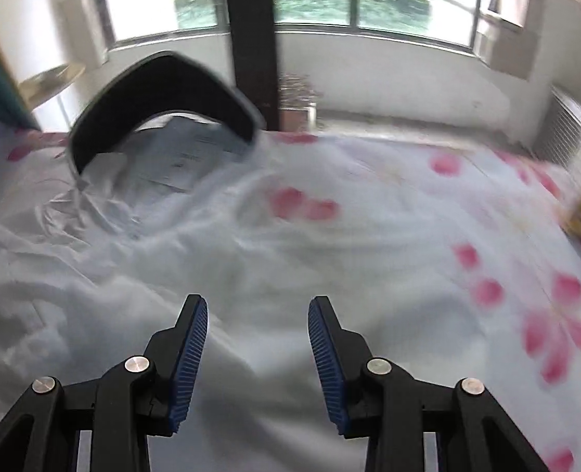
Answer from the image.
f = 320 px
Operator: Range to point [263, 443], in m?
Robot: Point [263, 443] sits about 0.154 m away.
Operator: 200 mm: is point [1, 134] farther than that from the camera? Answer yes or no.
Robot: yes
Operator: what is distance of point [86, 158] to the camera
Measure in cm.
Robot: Close to 29.8 cm.
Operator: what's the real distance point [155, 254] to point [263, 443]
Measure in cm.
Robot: Around 16.4 cm.
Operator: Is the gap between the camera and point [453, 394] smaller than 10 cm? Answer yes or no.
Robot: yes
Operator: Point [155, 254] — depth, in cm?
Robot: 24.0 cm from the camera.
